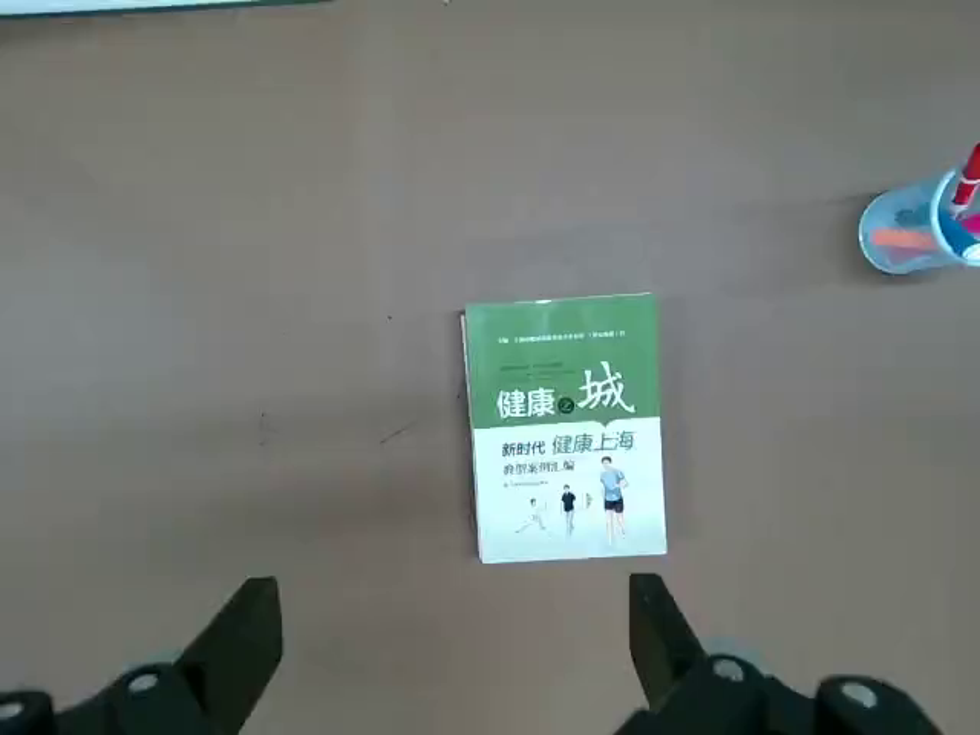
The book @ [562, 382] has a width of 0.173m.
